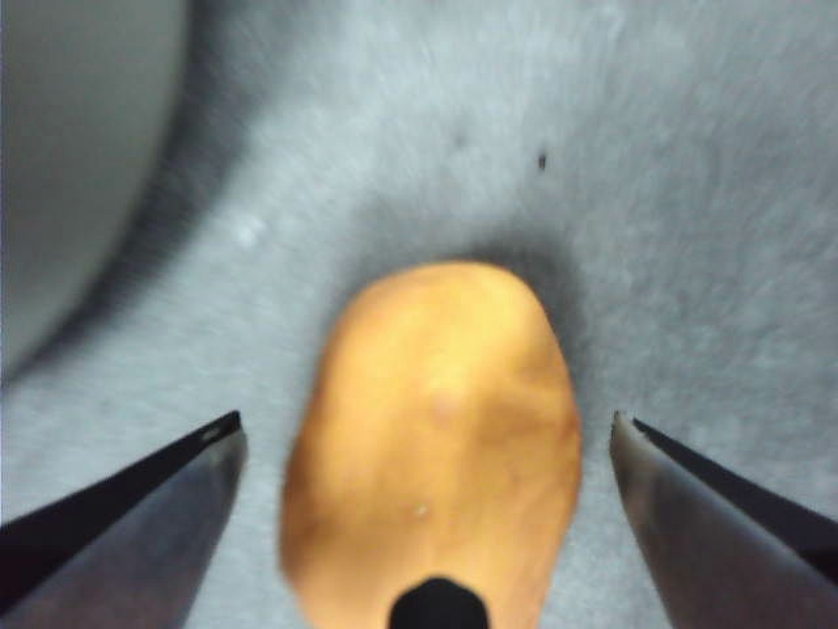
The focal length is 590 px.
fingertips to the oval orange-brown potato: 2.8cm
